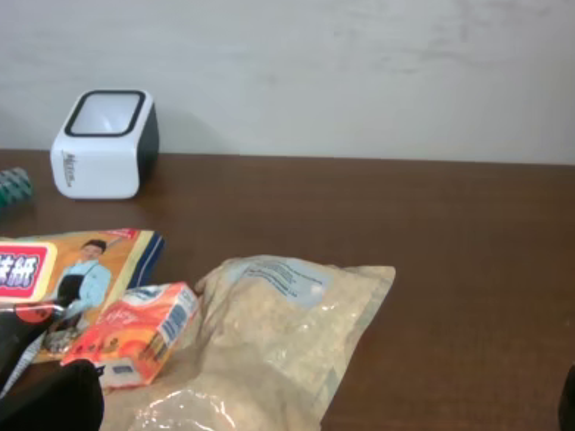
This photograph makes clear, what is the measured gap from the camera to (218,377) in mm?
265

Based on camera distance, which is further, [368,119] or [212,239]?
[368,119]

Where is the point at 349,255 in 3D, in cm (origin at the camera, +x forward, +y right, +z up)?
(43.1, 5.7, -3.6)

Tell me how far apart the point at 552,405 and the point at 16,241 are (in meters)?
0.40

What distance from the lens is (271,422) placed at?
9.65 inches

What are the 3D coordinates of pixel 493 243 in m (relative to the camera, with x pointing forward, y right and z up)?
(0.441, 0.197, -0.027)

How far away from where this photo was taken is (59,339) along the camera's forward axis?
0.32 meters

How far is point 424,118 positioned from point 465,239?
20.2 centimetres

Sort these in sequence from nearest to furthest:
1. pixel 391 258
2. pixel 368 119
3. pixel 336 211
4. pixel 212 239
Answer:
pixel 391 258 < pixel 212 239 < pixel 336 211 < pixel 368 119

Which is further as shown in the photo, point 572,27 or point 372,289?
point 572,27

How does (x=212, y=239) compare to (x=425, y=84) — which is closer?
(x=212, y=239)

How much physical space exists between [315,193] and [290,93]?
0.14 m

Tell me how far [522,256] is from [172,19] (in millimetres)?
461

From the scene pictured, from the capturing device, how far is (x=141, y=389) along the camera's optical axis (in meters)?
0.28

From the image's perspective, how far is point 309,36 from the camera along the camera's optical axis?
1.826 feet

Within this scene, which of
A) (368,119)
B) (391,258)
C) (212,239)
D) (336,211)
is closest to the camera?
(391,258)

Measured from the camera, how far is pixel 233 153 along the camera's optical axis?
25.28 inches

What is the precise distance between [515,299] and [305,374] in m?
0.19

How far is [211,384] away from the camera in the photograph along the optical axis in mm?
260

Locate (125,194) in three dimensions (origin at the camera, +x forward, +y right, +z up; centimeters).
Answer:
(52.7, -17.1, 2.2)

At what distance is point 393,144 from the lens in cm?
61.3

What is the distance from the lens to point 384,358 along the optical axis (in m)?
0.32

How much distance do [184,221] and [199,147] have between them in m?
0.18
